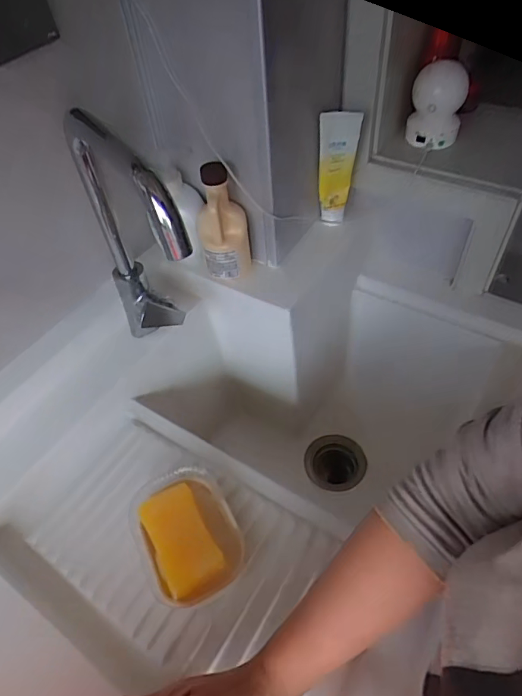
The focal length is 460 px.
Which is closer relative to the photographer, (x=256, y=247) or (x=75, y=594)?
(x=75, y=594)

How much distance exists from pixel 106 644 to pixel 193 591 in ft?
0.345

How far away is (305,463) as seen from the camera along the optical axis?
86.3 centimetres

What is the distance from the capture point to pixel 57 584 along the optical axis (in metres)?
0.504

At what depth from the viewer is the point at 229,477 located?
56.6 centimetres

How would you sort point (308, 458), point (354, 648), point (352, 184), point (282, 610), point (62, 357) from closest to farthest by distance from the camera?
point (354, 648), point (282, 610), point (62, 357), point (352, 184), point (308, 458)

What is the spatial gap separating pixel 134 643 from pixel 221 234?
0.488 m

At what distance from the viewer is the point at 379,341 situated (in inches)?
32.09

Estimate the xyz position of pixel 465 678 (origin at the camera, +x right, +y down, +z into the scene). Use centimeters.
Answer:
(11.5, 18.5, 25.9)

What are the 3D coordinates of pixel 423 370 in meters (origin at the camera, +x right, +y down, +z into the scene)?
(0.288, 0.041, 0.821)

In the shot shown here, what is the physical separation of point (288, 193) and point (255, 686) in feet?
2.282

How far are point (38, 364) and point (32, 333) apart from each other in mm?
43

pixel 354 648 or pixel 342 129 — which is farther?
pixel 342 129

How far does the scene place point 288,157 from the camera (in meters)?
0.724

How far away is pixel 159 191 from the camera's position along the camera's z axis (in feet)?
1.230

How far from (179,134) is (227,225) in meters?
0.130

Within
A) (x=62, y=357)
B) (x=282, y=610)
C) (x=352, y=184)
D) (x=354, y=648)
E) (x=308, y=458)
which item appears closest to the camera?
(x=354, y=648)

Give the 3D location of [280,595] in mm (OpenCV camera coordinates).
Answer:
(20, 252, 472)

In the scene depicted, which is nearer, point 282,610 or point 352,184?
point 282,610

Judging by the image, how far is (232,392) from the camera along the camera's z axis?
2.644ft

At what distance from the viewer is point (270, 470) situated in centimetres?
85.0

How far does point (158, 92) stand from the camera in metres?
0.557

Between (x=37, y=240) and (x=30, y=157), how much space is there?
0.196 m
